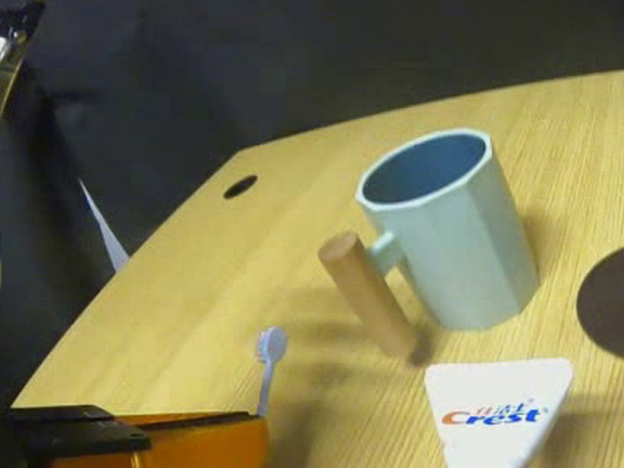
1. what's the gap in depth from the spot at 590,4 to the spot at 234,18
It's 24.1cm deeper.
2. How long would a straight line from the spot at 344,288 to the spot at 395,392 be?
Looks like 7.8cm.
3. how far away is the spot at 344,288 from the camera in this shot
I'd say 24.9cm.
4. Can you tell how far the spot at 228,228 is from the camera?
About 60.2cm.
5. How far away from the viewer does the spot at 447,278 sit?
The camera is 26.0cm from the spot at 447,278.
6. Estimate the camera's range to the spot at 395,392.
Depth: 27.0cm.
